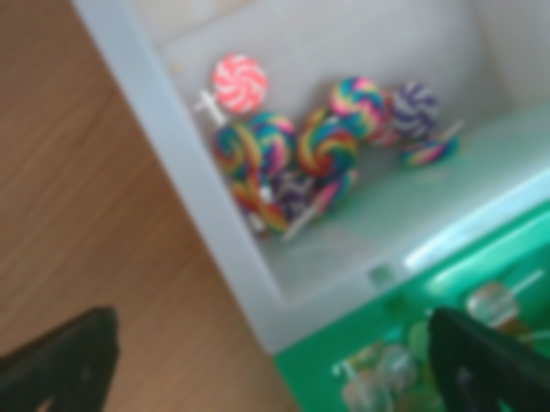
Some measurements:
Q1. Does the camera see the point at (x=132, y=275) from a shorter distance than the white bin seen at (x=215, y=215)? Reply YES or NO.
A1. NO.

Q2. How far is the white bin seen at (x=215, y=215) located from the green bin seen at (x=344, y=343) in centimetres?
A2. 5.0 cm.

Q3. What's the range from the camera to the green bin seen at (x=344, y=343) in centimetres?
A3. 9.1 cm.

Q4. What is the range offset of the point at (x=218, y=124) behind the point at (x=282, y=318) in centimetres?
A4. 6.6 cm.

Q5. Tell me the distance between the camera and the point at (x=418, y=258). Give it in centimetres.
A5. 8.7 cm.

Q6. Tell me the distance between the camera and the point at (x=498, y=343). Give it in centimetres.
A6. 6.8 cm.

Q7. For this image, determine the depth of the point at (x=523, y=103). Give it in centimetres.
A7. 16.8 cm.

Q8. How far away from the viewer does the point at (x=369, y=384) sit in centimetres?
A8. 16.3 cm.

